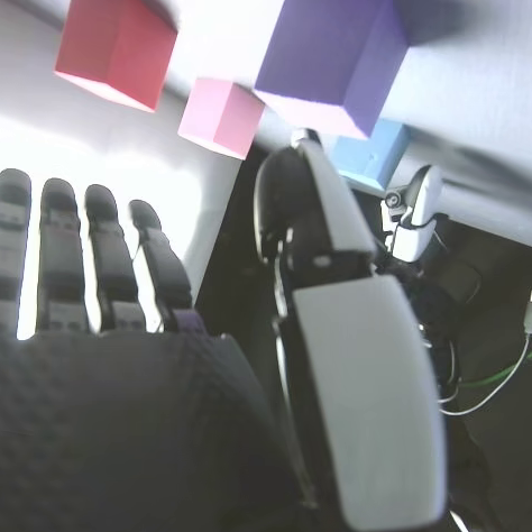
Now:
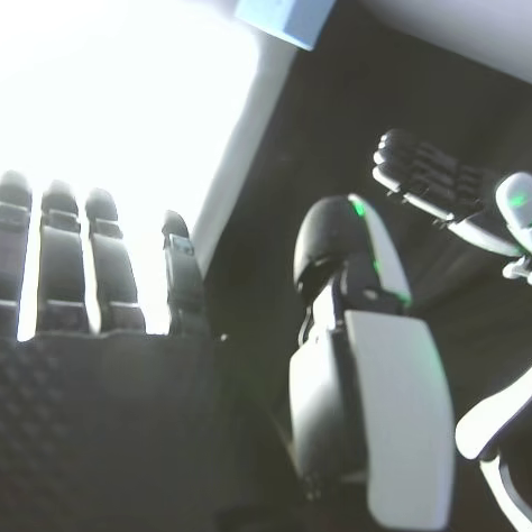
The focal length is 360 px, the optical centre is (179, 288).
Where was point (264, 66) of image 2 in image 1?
[205, 206]
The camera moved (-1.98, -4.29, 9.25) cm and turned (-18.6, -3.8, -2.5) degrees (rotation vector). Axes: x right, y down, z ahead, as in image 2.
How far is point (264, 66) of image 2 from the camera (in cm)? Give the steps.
In image 1: (205, 206)
Lens distortion: too large to triangulate
Depth ≈ 52.3 cm
